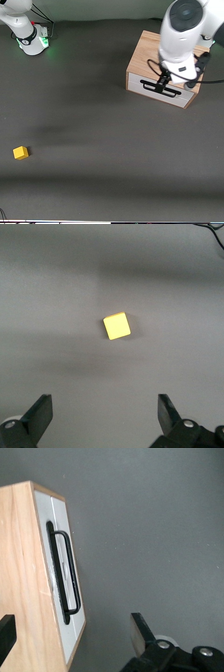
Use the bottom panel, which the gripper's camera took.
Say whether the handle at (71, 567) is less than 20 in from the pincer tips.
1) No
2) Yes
2) Yes
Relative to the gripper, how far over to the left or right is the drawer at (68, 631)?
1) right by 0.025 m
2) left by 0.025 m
2) left by 0.025 m
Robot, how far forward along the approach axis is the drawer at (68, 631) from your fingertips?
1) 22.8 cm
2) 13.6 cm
1) 22.8 cm
